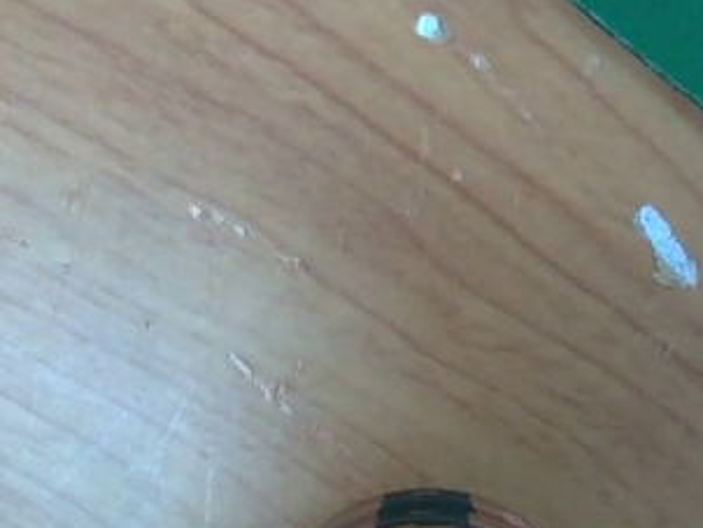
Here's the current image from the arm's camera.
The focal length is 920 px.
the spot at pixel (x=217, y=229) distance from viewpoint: 11 cm.
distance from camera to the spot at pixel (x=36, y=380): 11 cm.
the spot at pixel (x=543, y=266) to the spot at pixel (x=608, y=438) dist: 2 cm.
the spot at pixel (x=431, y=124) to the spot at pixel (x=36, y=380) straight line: 5 cm.
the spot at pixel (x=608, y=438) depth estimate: 10 cm.
